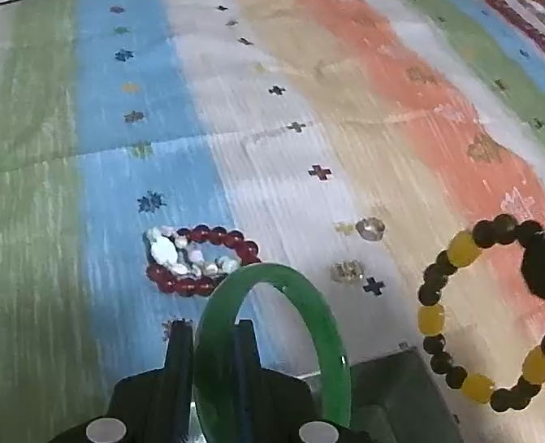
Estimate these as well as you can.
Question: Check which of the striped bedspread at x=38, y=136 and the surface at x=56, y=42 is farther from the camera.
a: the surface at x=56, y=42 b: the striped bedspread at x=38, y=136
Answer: a

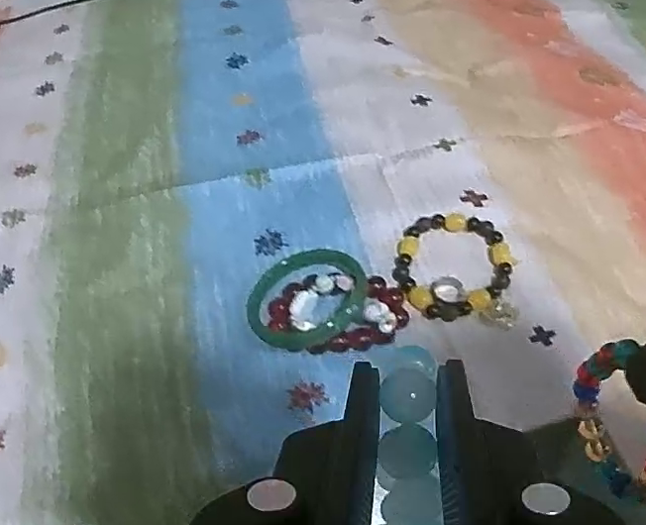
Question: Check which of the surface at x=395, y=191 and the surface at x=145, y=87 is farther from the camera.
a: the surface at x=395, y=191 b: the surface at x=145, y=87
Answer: b

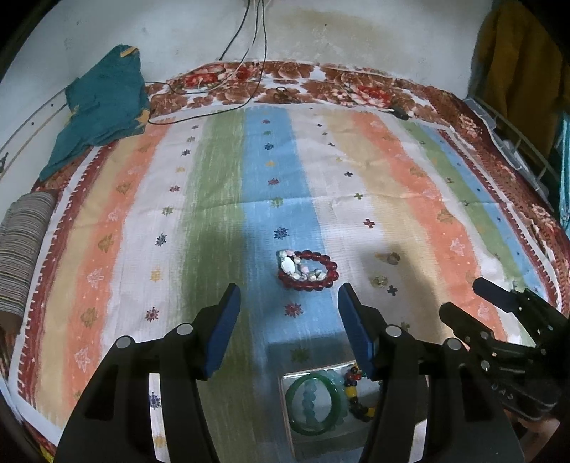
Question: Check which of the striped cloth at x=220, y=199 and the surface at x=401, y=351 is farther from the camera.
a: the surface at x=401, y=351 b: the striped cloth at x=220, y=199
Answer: b

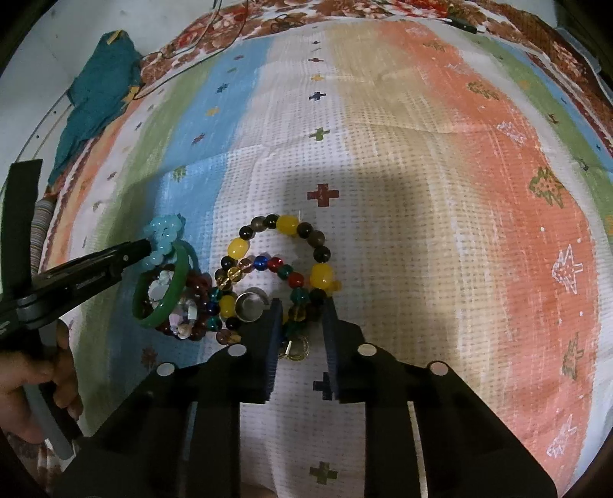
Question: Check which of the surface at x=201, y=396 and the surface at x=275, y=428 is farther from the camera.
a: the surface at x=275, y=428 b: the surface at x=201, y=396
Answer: a

